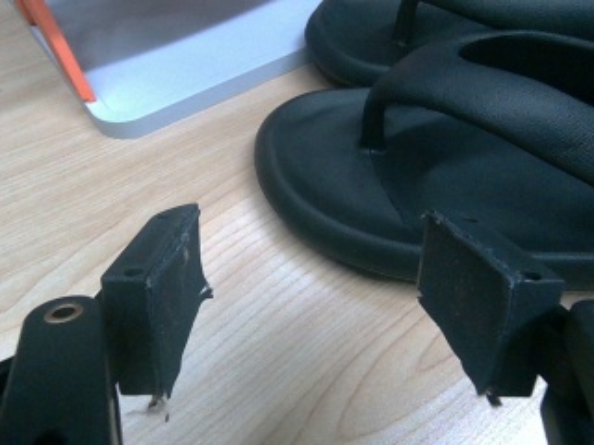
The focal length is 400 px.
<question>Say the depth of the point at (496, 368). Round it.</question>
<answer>around 8 cm</answer>
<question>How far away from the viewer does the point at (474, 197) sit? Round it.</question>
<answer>around 18 cm</answer>
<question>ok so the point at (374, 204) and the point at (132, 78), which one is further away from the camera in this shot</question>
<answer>the point at (132, 78)</answer>
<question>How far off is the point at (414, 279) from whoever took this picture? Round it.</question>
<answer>around 17 cm</answer>
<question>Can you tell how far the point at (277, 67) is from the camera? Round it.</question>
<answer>around 26 cm</answer>
